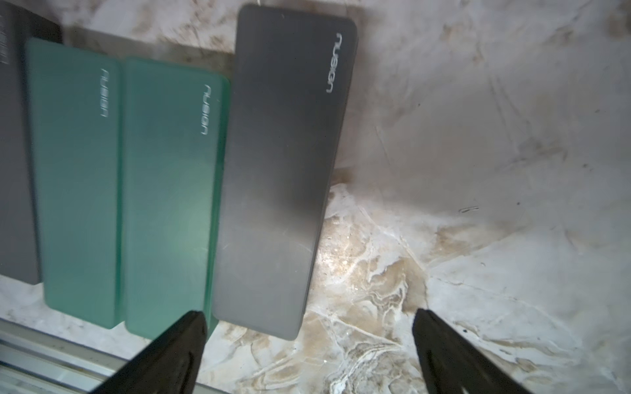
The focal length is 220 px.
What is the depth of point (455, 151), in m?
0.145
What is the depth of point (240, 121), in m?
0.133
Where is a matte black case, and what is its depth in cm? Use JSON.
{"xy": [286, 114], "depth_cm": 12.9}
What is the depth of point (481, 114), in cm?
13.9
